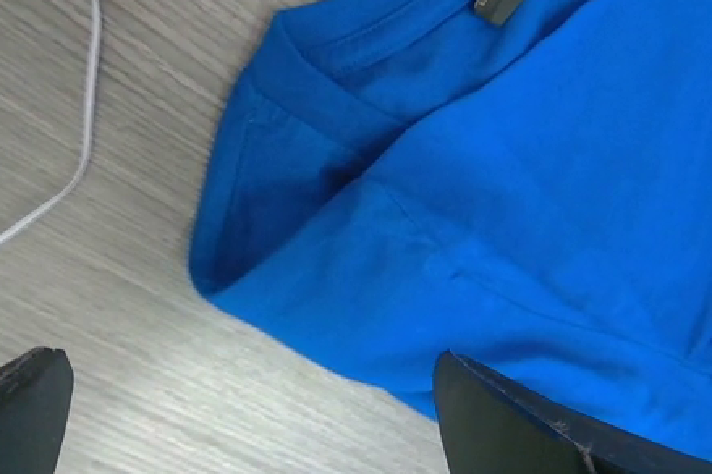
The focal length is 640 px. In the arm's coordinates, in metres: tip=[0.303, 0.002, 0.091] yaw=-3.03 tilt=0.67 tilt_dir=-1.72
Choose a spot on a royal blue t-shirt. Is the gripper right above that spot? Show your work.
Royal blue t-shirt: at (539, 196)
Where the gripper would land: (217, 307)
Error right in the image ≈ 0.119 m
Error up in the image ≈ 0.033 m
Image right, in the arm's axes = (cos(yaw), sin(yaw)) = (cos(-3.03), sin(-3.03)) = (-0.994, -0.111)
Image up, in the arm's axes = (-sin(yaw), cos(yaw)) = (0.111, -0.994)
Move = error right × image right + error up × image up = 0.119 × (-0.994, -0.111) + 0.033 × (0.111, -0.994) = (-0.115, -0.046) m
Goal = tip + move = (0.303, 0.002) + (-0.115, -0.046) = (0.188, -0.044) m
Length of the move = √((-0.115)² + (-0.046)²) = 0.124 m
Lined up (within 0.02 m)? 0.124 ≥ 0.02, so no
